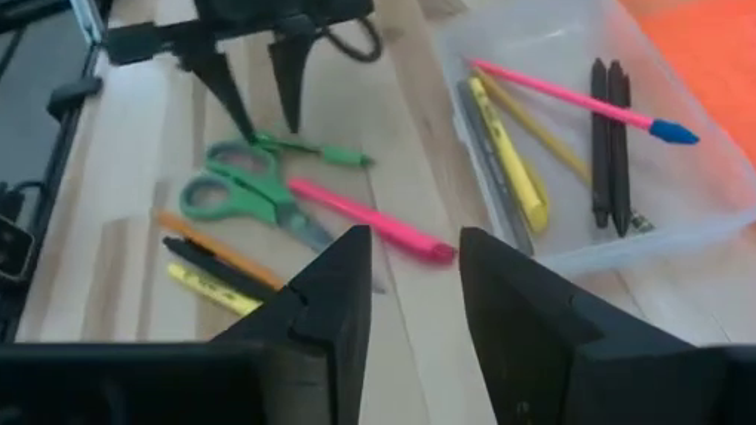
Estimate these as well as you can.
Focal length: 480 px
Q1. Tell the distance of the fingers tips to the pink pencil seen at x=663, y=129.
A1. approx. 23.6 centimeters

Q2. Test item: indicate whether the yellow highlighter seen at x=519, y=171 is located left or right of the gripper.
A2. right

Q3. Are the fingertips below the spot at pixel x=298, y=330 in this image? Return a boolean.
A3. false

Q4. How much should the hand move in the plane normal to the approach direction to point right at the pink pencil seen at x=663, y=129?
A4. 15.9 centimeters to the right, 2.4 centimeters down

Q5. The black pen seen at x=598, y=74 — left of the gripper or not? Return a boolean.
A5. false

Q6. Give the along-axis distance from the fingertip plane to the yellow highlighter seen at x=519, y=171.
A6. approx. 18.9 centimeters

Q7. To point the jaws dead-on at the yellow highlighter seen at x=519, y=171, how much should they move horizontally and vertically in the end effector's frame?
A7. 8.3 centimeters to the right, 5.6 centimeters down

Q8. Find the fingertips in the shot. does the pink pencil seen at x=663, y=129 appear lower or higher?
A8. higher

